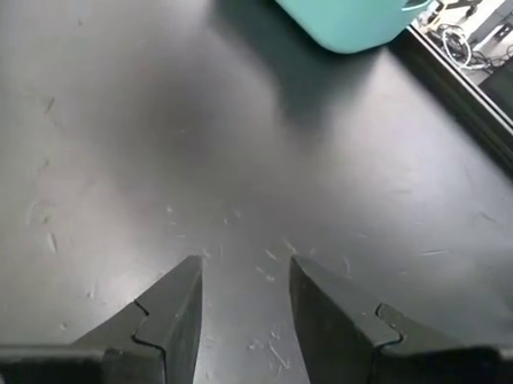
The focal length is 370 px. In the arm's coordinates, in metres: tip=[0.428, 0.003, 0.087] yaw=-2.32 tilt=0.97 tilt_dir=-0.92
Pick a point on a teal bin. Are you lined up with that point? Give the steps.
Teal bin: pixel (349, 24)
Spot straight below the gripper: (188, 344)
Gap right in the image: about 0.126 m
Gap up in the image: about 0.266 m
Image right, in the arm's axes = (cos(yaw), sin(yaw)) = (cos(-2.32), sin(-2.32)) = (-0.681, -0.732)
Image up, in the arm's axes = (-sin(yaw), cos(yaw)) = (0.732, -0.681)
Move = gap right * image right + gap up * image up = 0.126 * (-0.681, -0.732) + 0.266 * (0.732, -0.681) = (0.109, -0.273) m
New position = tip + move = (0.428, 0.003) + (0.109, -0.273) = (0.537, -0.270) m
Length of the move = sqrt(0.109^2 + (-0.273)^2) = 0.294 m
Lined up (within 0.02 m)? 0.294 >= 0.02, so no
